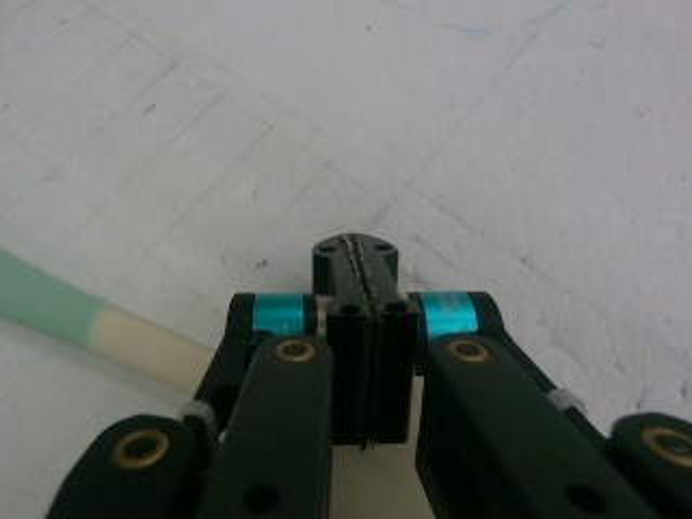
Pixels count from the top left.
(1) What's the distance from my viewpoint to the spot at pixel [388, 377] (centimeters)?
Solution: Estimated at 8.0 centimeters.
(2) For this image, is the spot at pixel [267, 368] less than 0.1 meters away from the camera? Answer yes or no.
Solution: yes
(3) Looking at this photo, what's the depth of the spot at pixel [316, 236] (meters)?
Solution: Around 0.121 meters.
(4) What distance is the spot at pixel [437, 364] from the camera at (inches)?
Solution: Depth: 2.7 inches.
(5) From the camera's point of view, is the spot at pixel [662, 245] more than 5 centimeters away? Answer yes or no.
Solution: yes
